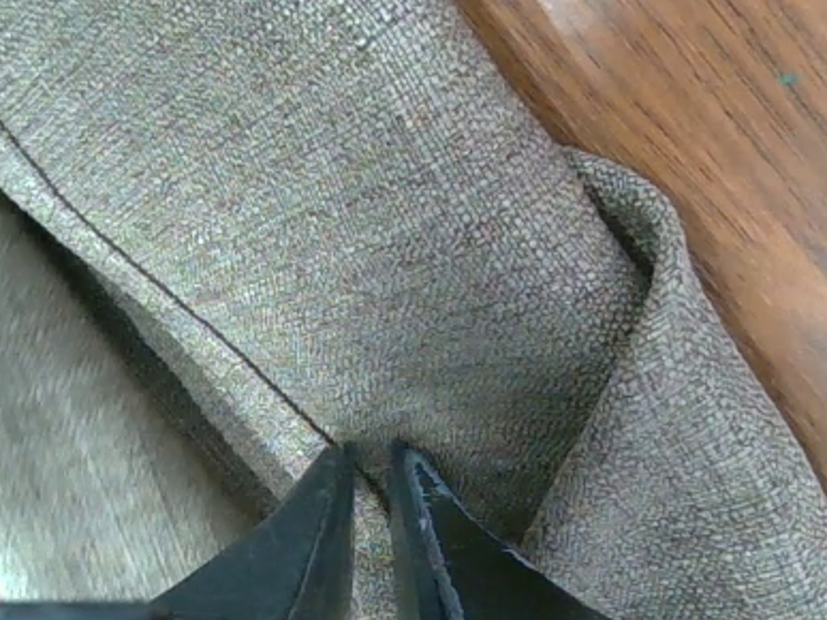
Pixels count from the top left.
**With respect to the gripper, is the cloth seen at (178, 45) located on the left or on the right?
A. right
B. left**
B

**Distance the end effector must still advance to draw even with the cloth?
A. 5.3 centimeters
B. 1.8 centimeters
C. 3.1 centimeters**
B

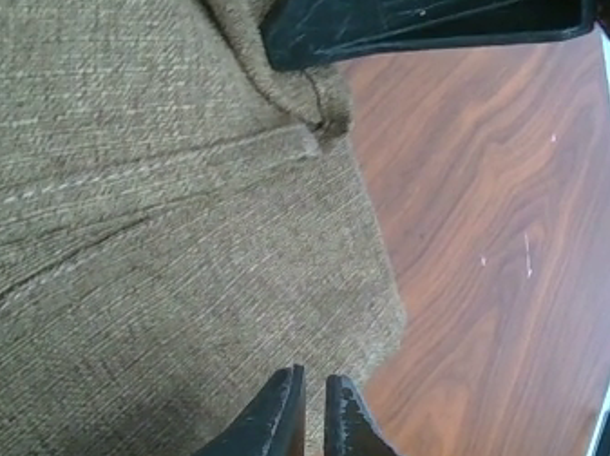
**With respect to the gripper, is the cloth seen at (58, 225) located on the left or on the right?
A. right
B. left**
B

**Distance the end effector must still advance to draw even with the cloth?**
1.4 centimeters.

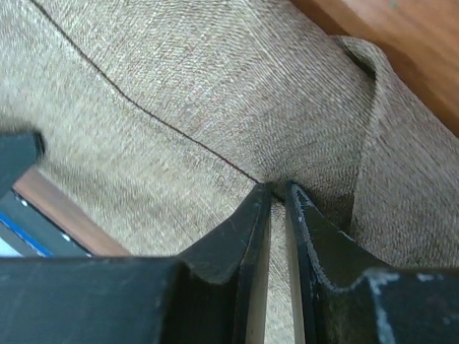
**With respect to the gripper, is the cloth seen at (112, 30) located on the left or on the right?
A. left
B. right**
A

**Distance the end effector must still advance to draw even with the cloth?
A. 26.0 centimeters
B. 3.3 centimeters
C. 6.6 centimeters
D. 13.1 centimeters**
B

